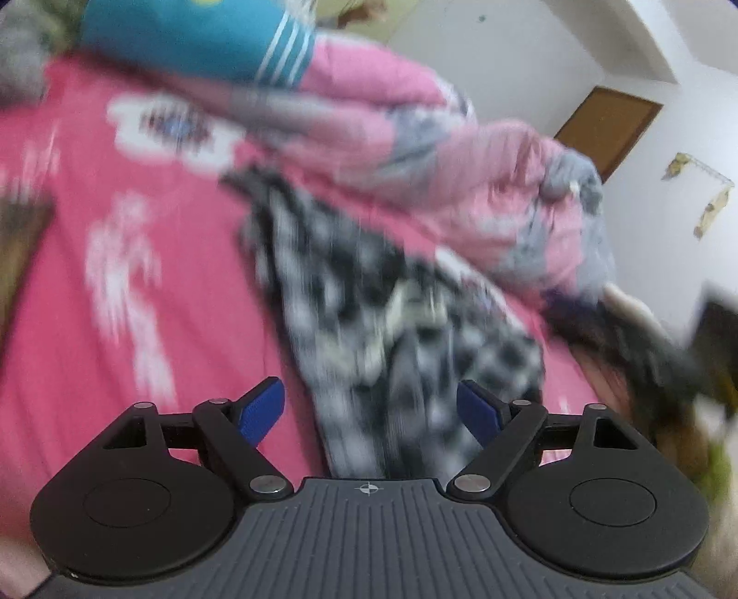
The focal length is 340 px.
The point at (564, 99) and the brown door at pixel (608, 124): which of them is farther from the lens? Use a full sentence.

Of the point at (564, 99) and the brown door at pixel (608, 124), the one with the larger depth is the point at (564, 99).

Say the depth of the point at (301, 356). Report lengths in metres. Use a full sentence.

As far as I can tell, the point at (301, 356) is 0.2 m from the camera.

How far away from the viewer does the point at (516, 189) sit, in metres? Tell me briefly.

The point at (516, 189) sits 0.8 m from the camera.

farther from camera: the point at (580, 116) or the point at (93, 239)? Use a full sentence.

Checking the point at (580, 116) against the point at (93, 239), the farther from the camera turns out to be the point at (580, 116).

